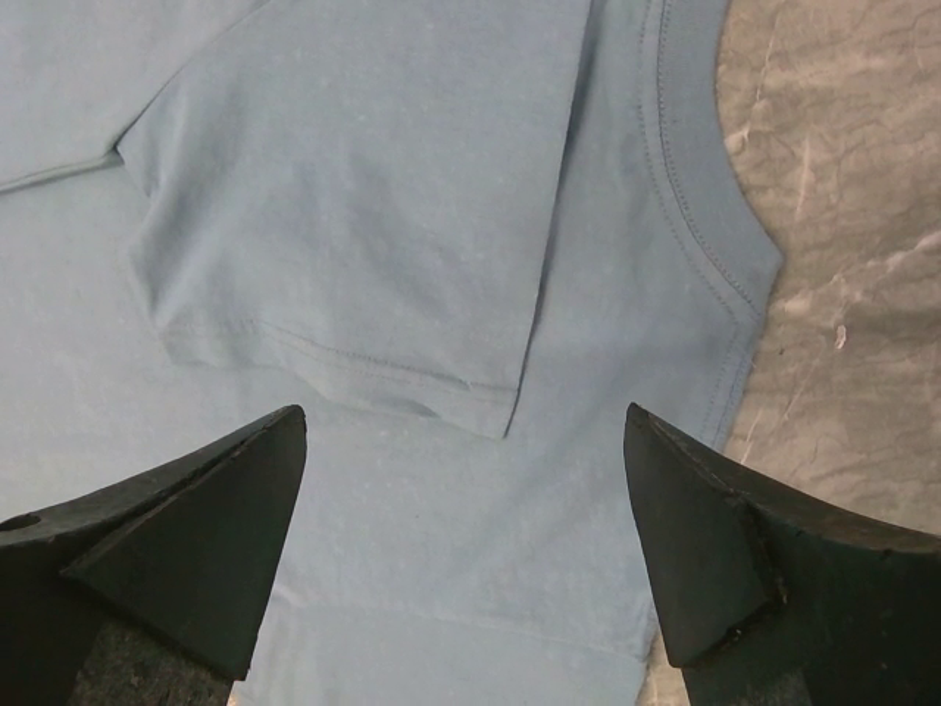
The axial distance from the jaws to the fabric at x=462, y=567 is 0.018 metres.
